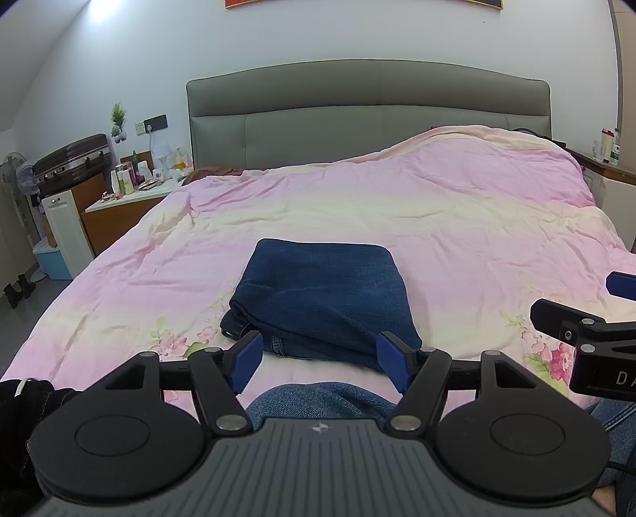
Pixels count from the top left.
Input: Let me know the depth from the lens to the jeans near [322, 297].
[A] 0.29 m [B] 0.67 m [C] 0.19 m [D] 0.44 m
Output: [D] 0.44 m
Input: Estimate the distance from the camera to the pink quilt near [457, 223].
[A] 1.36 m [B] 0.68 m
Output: [B] 0.68 m
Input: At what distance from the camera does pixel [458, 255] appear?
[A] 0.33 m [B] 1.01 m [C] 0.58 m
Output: [C] 0.58 m
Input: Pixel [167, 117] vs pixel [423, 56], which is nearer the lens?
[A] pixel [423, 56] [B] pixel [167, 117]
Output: [A] pixel [423, 56]
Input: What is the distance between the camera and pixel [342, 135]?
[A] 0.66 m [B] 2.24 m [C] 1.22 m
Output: [C] 1.22 m
